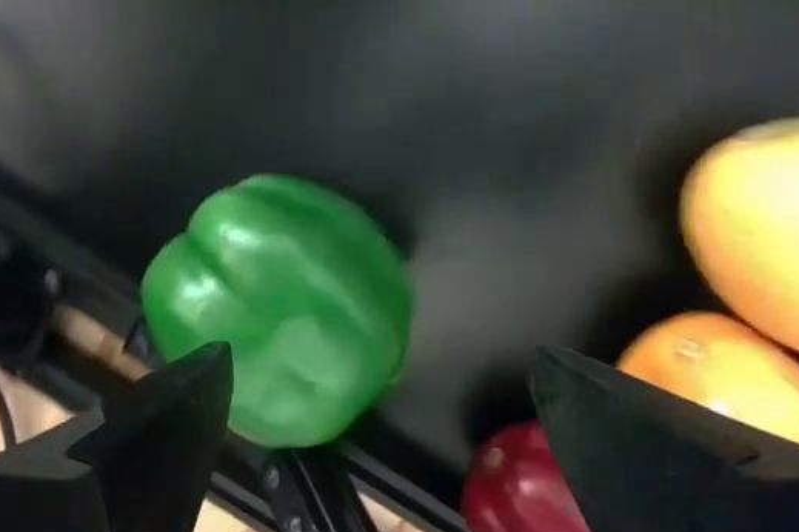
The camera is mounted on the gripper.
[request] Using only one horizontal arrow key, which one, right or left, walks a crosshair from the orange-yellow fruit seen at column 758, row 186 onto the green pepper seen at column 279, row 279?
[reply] left
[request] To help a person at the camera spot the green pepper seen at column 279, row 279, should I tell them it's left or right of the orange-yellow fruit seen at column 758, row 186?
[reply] left
